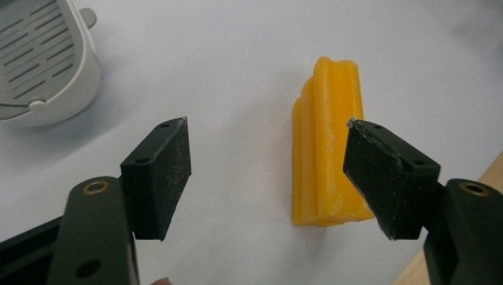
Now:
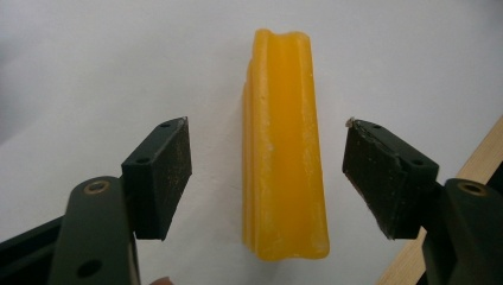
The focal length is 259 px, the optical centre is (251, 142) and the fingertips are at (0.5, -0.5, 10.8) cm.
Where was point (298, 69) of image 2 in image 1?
[350, 86]
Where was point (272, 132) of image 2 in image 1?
[333, 126]
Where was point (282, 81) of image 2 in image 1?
[339, 93]
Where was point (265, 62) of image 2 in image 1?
[326, 79]
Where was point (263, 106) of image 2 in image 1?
[326, 108]
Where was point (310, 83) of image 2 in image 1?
[358, 96]
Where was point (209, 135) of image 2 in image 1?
[265, 138]
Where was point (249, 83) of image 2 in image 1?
[308, 95]
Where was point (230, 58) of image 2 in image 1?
[283, 80]
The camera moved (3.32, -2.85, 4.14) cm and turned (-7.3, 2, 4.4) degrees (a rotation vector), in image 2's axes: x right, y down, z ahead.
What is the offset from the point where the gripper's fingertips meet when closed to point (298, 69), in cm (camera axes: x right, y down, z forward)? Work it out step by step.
In image 1: (350, 86)
Lens distortion: small
Corrected for the turn = (350, 86) rotated by (7.3, -2, -4.4) degrees = (337, 44)
Parallax in x = 337 - 298 = 39 px
Pixels from centre = 337 - 251 = 86 px
Depth = (focal length · move right - pixels from centre · move ahead) / parallax = (259 · 3.32 - 86 · 4.14) / 39 = (859.88 - 356.04) / 39 = 503.84 / 39 = 12.9 cm
Right of the camera = (x - centre x) · depth / focal length = (298 - 251) · 12.9 / 259 = 2.3 cm
Down from the camera = (y - centre y) · depth / focal length = (69 - 142) · 12.9 / 259 = -3.6 cm
From the fingertips = (right, down, depth) - fingertips = (2.3, -3.6, 12.9) - (0.5, -0.5, 10.8) = (1.8, -3.1, 2.1) cm
Between the fingers? no
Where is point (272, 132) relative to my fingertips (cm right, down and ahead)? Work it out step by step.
In image 1: (333, 126)
Lens distortion: small
Corrected for the turn = (333, 126) rotated by (7.3, -2, -4.4) degrees = (322, 87)
Parallax in x = 322 - 272 = 50 px
Pixels from centre = 322 - 251 = 71 px
Depth = (focal length · move right - pixels from centre · move ahead) / parallax = (259 · 3.32 - 71 · 4.14) / 50 = (859.88 - 293.94) / 50 = 565.94 / 50 = 11.3 cm
Right of the camera = (x - centre x) · depth / focal length = (272 - 251) · 11.3 / 259 = 0.9 cm
Down from the camera = (y - centre y) · depth / focal length = (132 - 142) · 11.3 / 259 = -0.4 cm
From the fingertips = (right, down, depth) - fingertips = (0.9, -0.4, 11.3) - (0.5, -0.5, 10.8) = (0.4, 0.1, 0.5) cm
Between the fingers? maybe
